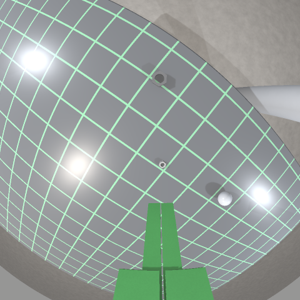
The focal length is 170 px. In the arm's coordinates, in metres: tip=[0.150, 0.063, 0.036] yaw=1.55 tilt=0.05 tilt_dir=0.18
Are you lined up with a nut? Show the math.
Nut: pixel (163, 165)
Where the gripper would land: (159, 160)
Gap right in the image ~ 0.006 m
Gap up in the image ~ -0.008 m
Image right, in the arm's axes = (cos(yaw), sin(yaw)) = (cos(1.55), sin(1.55)) = (0.021, 1.000)
Image up, in the arm's axes = (-sin(yaw), cos(yaw)) = (-1.000, 0.021)
Move = gap right * image right + gap up * image up = 0.006 * (0.021, 1.000) + (-0.008) * (-1.000, 0.021) = (0.008, 0.006) m
Target = tip + move = (0.150, 0.063) + (0.008, 0.006) = (0.158, 0.069) m
Length of the move = sqrt(0.008**2 + 0.006**2) = 0.010 m
Lined up (within 0.02 m)? 0.010 < 0.02, so yes
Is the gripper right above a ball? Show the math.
Ball: pixel (224, 198)
Where the gripper would land: (159, 160)
Gap right in the image ~ 0.107 m
Gap up in the image ~ -0.061 m
Image right, in the arm's axes = (cos(yaw), sin(yaw)) = (cos(1.55), sin(1.55)) = (0.021, 1.000)
Image up, in the arm's axes = (-sin(yaw), cos(yaw)) = (-1.000, 0.021)
Move = gap right * image right + gap up * image up = 0.107 * (0.021, 1.000) + (-0.061) * (-1.000, 0.021) = (0.063, 0.106) m
Target = tip + move = (0.150, 0.063) + (0.063, 0.106) = (0.213, 0.169) m
Length of the move = sqrt(0.063**2 + 0.106**2) = 0.123 m
Lined up (within 0.02 m)? 0.123 >= 0.02, so no
